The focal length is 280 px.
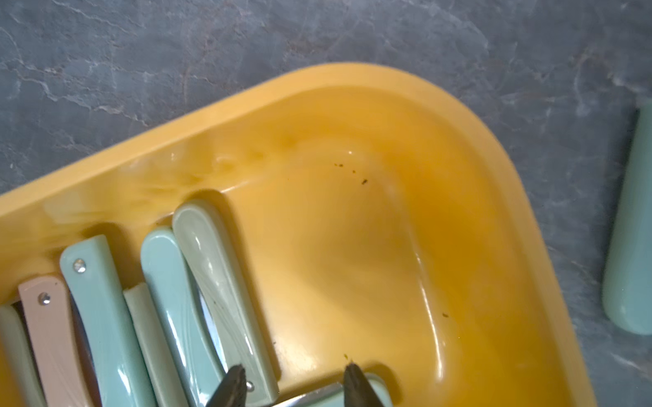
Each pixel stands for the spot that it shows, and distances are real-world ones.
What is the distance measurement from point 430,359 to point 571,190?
0.101 meters

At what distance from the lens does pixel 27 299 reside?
4.77 inches

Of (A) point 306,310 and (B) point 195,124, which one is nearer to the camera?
(B) point 195,124

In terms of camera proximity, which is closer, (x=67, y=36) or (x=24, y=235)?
(x=24, y=235)

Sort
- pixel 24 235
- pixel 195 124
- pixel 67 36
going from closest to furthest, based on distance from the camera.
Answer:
pixel 195 124, pixel 24 235, pixel 67 36

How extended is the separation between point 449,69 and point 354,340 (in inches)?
5.24

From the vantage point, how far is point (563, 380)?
3.35 inches

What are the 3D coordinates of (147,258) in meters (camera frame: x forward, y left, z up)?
(0.129, 0.088, -0.025)

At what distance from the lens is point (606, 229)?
148 mm

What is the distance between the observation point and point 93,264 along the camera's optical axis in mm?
122

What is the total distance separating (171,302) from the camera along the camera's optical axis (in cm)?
13.0

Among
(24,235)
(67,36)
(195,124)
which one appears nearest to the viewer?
(195,124)

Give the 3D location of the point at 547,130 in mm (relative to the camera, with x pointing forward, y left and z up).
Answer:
(143, -104, 33)

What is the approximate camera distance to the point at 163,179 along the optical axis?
0.364ft

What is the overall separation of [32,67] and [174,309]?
14.4 cm

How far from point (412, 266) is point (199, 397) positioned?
0.116 m

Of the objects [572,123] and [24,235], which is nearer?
[24,235]

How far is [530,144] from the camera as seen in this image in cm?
14.3

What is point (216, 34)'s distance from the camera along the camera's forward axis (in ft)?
0.435

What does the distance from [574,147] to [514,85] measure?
0.039 metres

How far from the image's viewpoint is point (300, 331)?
0.145 meters

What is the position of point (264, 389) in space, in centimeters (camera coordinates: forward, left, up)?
(13.1, 2.9, -8.0)

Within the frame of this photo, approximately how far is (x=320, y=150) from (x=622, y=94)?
141 mm
